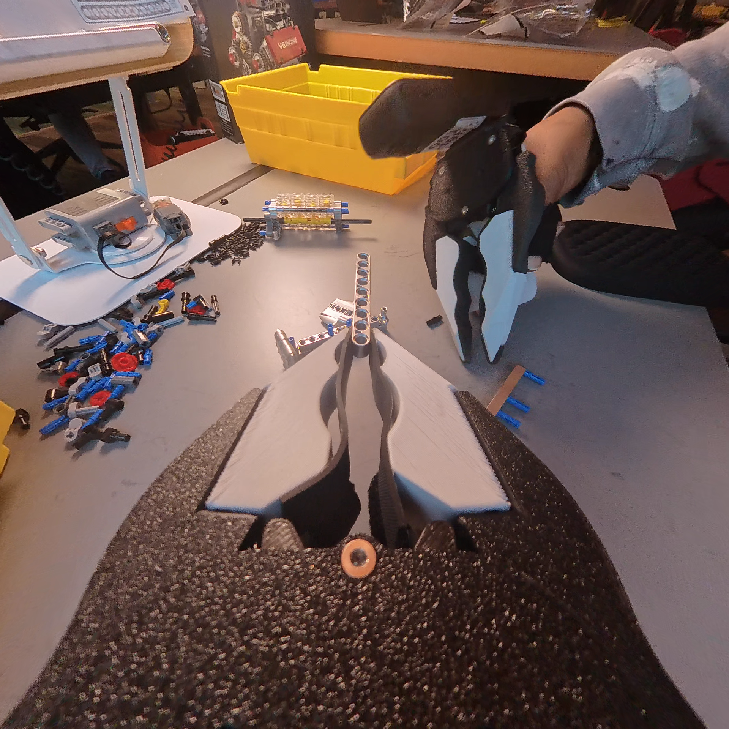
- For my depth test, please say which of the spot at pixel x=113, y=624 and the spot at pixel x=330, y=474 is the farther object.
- the spot at pixel x=330, y=474
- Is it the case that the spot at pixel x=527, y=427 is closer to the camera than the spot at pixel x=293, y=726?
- nope
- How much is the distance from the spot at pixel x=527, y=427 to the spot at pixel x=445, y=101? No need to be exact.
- 21 centimetres
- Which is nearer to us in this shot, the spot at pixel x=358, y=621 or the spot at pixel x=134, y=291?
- the spot at pixel x=358, y=621
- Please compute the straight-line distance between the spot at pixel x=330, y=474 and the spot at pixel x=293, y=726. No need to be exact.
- 4 centimetres
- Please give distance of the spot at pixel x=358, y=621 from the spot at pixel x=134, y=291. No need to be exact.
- 34 centimetres
